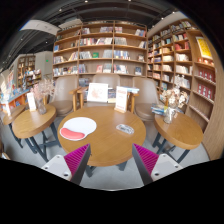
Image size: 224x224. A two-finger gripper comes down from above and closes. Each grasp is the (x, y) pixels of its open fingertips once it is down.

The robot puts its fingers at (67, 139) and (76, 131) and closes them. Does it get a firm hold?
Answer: Yes

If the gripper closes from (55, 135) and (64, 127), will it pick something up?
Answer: No

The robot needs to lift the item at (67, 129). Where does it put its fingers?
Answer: [[66, 139], [73, 130]]

